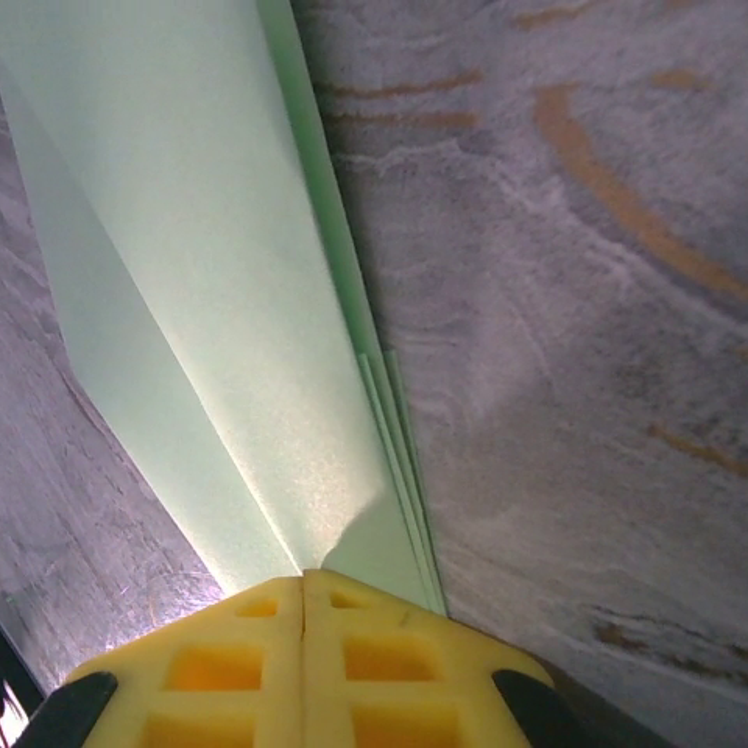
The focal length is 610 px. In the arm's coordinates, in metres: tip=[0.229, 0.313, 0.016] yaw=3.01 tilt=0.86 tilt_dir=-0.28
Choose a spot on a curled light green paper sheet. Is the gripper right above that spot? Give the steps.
Curled light green paper sheet: at (159, 109)
Where the gripper would land: (318, 596)
Gap right in the image ≈ -0.024 m
Gap up in the image ≈ 0.072 m
Image right, in the arm's axes = (cos(yaw), sin(yaw)) = (cos(3.01), sin(3.01)) = (-0.991, 0.131)
Image up, in the arm's axes = (-sin(yaw), cos(yaw)) = (-0.131, -0.991)
Move = gap right × image right + gap up × image up = -0.024 × (-0.991, 0.131) + 0.072 × (-0.131, -0.991) = (0.014, -0.074) m
New position = tip + move = (0.229, 0.313) + (0.014, -0.074) = (0.243, 0.239) m
Length of the move = √(0.014² + (-0.074)²) = 0.075 m
Lined up (within 0.02 m)? 0.075 ≥ 0.02, so no
